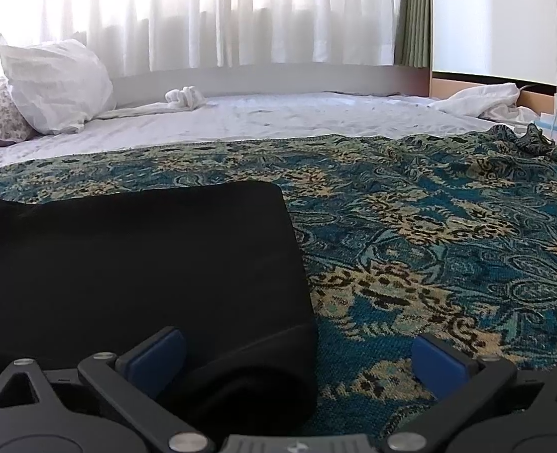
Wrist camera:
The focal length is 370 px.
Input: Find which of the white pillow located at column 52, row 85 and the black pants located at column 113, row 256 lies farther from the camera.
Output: the white pillow
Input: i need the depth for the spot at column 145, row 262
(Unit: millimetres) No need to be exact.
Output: 194 millimeters
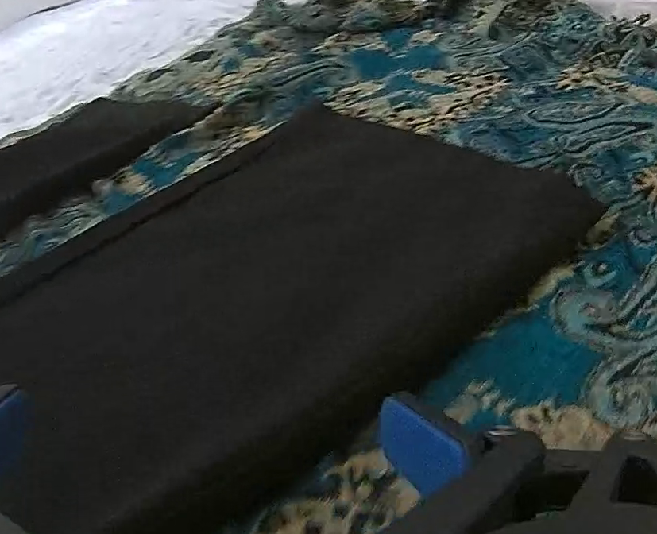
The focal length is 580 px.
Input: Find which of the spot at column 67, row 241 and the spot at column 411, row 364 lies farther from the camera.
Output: the spot at column 67, row 241
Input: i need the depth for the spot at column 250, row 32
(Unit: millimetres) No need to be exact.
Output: 599 millimeters
